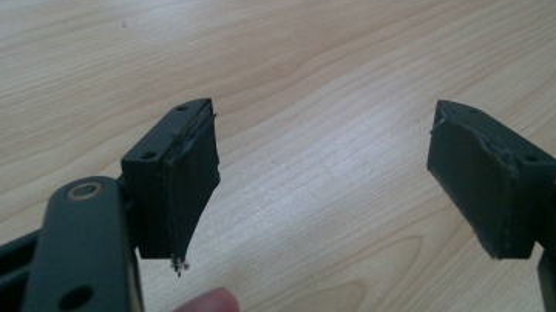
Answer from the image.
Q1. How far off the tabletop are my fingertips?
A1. 78 millimeters

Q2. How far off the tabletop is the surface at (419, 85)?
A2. 0 millimeters

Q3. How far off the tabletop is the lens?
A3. 165 millimeters

